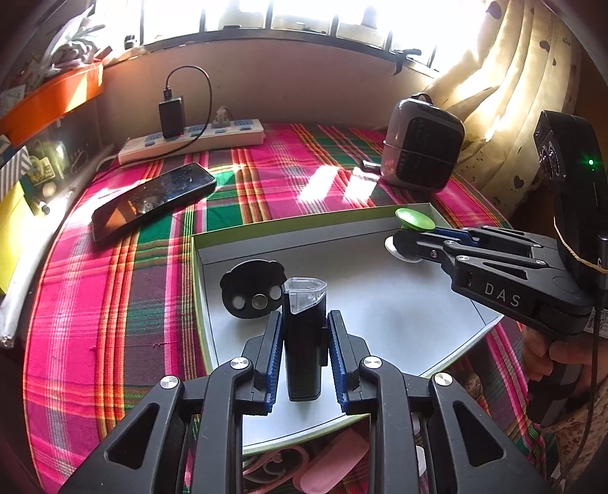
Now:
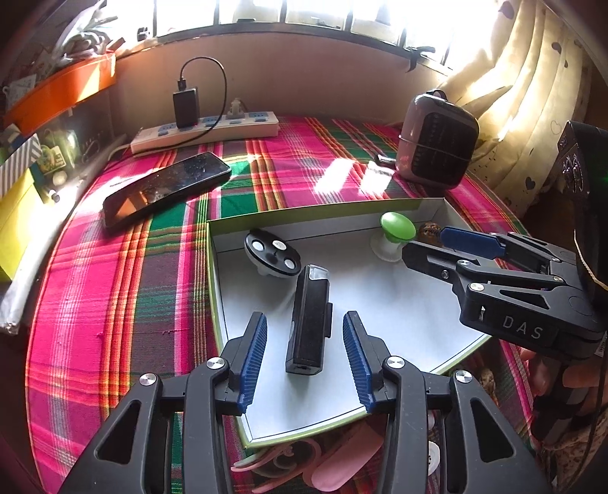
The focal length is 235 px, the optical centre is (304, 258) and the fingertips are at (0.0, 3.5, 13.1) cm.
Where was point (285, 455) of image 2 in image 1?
[274, 462]
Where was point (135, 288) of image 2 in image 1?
[125, 302]
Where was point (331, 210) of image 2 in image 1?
[315, 220]
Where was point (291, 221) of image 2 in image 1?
[276, 232]
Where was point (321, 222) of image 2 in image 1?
[305, 232]
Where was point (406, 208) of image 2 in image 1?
[390, 215]
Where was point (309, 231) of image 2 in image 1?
[294, 241]
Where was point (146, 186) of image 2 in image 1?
[134, 198]
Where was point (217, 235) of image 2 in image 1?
[203, 247]
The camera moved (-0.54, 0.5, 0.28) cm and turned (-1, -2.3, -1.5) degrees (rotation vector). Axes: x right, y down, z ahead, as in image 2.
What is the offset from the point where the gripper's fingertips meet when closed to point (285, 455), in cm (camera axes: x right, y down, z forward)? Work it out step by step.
Match in image 1: (274, 462)
Lens distortion: too large to triangulate
Estimated depth ≈ 9.1 cm
Right of the camera ≈ -1.0 cm
Down from the camera ≈ 10.5 cm
From the fingertips = (right, down, depth) - fingertips = (-1.0, 10.5, 9.1) - (0.0, 3.5, 13.1) = (-1.0, 7.0, -4.0) cm
Between the fingers? no
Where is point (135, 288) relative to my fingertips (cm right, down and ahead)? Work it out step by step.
Match in image 1: (125, 302)
Lens distortion: too large to triangulate
Estimated depth ≈ 15.5 cm
Right of the camera ≈ -13.8 cm
Down from the camera ≈ 2.5 cm
From the fingertips = (right, down, depth) - fingertips = (-13.8, 2.5, 15.5) - (0.0, 3.5, 13.1) = (-13.8, -1.0, 2.4) cm
Between the fingers? no
